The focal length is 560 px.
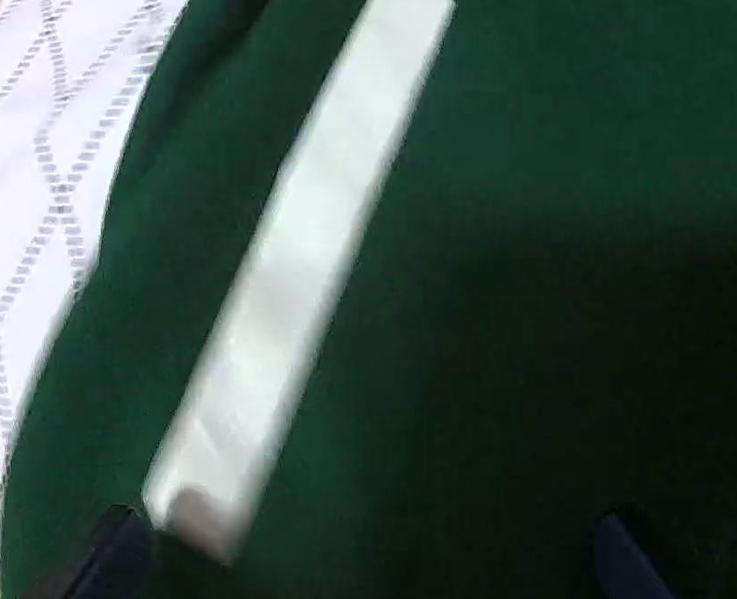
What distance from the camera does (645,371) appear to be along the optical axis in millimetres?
103

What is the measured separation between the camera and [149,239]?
0.129 metres

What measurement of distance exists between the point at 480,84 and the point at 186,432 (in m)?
0.107

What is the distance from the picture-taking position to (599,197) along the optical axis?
112 mm

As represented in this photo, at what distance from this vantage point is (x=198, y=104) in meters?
0.136

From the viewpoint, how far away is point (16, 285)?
0.504 ft

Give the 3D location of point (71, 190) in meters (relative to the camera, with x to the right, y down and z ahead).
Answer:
(-0.091, -0.035, 0.151)

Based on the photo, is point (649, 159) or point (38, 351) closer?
point (649, 159)

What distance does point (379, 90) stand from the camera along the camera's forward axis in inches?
4.97

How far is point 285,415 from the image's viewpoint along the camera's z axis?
0.117 m

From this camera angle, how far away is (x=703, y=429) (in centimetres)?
9.8

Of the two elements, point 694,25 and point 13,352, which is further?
point 13,352

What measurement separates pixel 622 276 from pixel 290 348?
0.074 m

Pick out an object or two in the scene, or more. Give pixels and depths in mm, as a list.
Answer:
- white quilted mat (5, 244): 158 mm

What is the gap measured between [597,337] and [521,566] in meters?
0.050

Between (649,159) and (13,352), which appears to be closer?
(649,159)

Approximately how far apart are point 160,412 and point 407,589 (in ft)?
0.230

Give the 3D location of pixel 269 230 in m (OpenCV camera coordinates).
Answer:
(-0.023, -0.016, 0.126)
